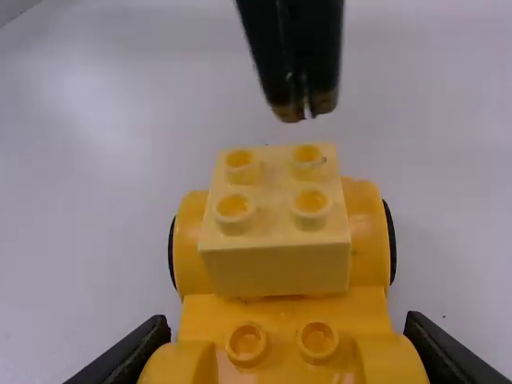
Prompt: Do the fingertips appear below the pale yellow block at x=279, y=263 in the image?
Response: yes

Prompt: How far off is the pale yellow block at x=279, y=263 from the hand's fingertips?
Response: 2.5 cm

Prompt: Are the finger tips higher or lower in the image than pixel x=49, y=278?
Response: lower

